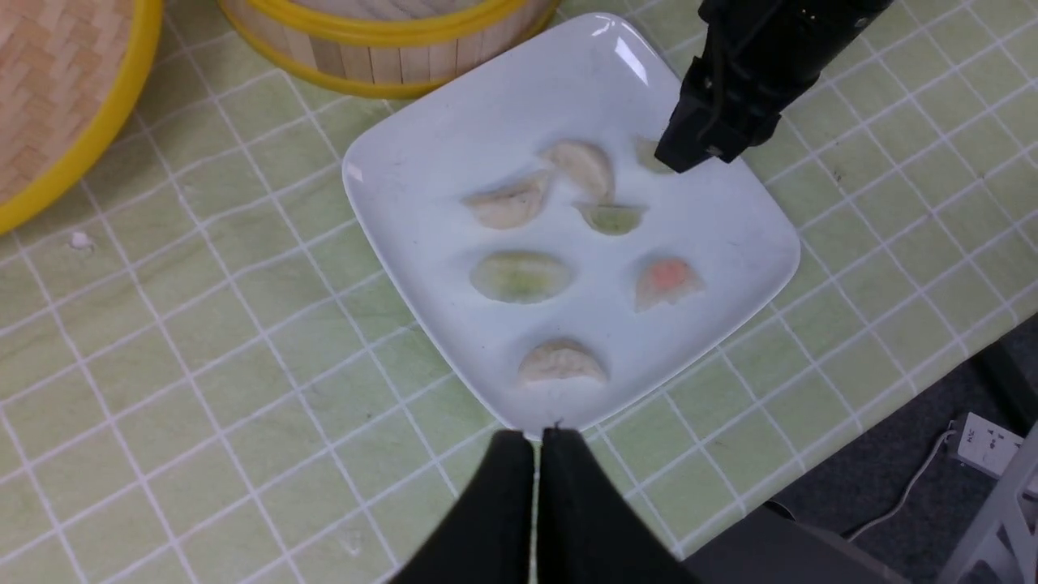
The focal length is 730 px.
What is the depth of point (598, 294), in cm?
46.7
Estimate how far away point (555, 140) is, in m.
0.493
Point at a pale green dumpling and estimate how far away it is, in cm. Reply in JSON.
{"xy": [614, 220], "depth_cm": 47.1}
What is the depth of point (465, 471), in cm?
43.4
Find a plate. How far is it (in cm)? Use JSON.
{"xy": [581, 86], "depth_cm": 50.5}
